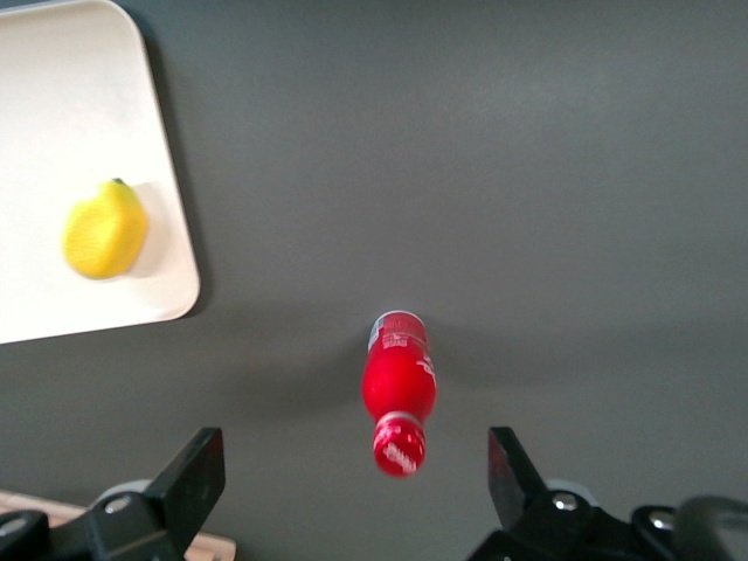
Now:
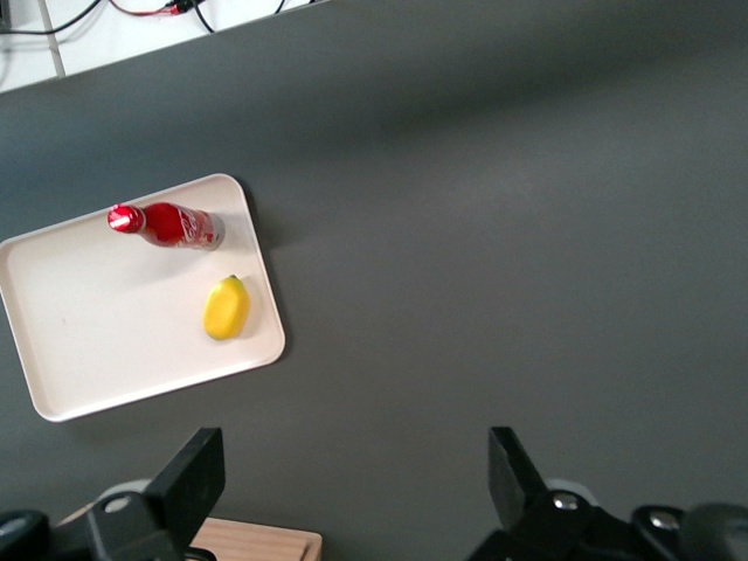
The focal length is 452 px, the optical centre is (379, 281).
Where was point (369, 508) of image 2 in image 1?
[305, 517]
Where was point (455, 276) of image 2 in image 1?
[467, 222]
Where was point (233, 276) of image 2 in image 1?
[118, 180]
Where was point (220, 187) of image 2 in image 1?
[102, 26]
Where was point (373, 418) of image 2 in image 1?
[321, 408]
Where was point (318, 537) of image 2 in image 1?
[231, 547]
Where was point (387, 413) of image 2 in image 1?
[342, 403]
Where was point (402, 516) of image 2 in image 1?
[347, 529]
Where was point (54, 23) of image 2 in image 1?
out of view
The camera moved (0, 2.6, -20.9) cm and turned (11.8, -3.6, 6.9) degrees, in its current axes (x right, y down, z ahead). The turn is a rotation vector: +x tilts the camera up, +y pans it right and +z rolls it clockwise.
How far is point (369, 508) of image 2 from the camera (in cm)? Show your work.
Match in image 1: (305, 517)
Lens distortion: small
Corrected for the turn = (305, 517) rotated by (-11.8, 3.6, -6.9) degrees = (364, 656)
Shift in y = 656 - 508 = 148 px
Pixels from centre = 656 - 281 = 375 px
Depth = (focal length × move down - pixels from centre × move ahead) / shift = (452 × 2.6 - 375 × (-20.9)) / 148 = (1175.2 - (-7837.5)) / 148 = 9012.7 / 148 = 60.9 cm
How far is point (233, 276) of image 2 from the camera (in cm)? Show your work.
Match in image 1: (118, 180)
Lens distortion: small
Corrected for the turn = (118, 180) rotated by (-11.8, 3.6, -6.9) degrees = (154, 305)
Shift in x = 154 - 233 = -79 px
Pixels from centre = 154 - 379 = -225 px
Depth = (focal length × move right - pixels from centre × move ahead) / shift = (452 × 0 - (-225) × (-20.9)) / (-79) = (0 - 4702.5) / (-79) = -4702.5 / (-79) = 59.5 cm
